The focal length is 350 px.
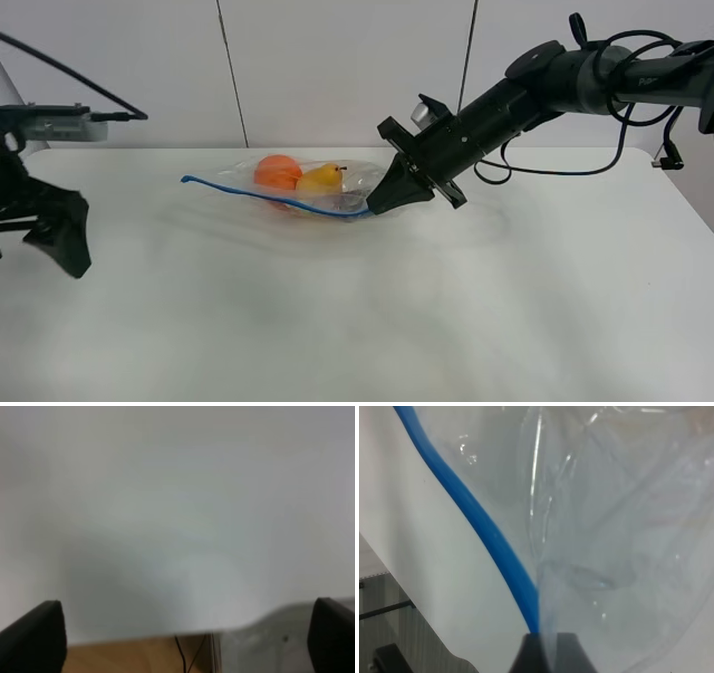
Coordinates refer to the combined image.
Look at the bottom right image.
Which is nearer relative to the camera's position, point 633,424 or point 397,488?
point 633,424

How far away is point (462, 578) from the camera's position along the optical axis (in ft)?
1.157

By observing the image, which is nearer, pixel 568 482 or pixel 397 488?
pixel 568 482

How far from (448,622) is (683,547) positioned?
0.878ft

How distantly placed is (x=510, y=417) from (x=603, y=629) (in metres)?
0.184

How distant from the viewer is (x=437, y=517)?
0.366m

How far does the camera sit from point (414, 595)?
44.1cm

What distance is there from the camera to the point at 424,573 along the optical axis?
1.350 ft

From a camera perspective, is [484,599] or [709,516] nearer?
[709,516]

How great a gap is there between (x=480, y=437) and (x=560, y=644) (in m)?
0.258

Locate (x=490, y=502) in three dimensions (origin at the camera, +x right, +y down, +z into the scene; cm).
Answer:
(-4.1, -3.4, 32.3)

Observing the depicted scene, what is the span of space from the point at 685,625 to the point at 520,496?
0.158 metres

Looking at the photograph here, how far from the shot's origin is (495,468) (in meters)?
0.317

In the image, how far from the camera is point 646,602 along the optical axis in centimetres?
23.0

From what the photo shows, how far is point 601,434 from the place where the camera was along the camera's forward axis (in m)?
0.237

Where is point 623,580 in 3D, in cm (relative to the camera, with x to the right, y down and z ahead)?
(5.9, 2.8, 23.9)

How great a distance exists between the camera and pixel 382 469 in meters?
0.443

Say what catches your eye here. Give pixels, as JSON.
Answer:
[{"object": "blue strip", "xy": [466, 503]}]
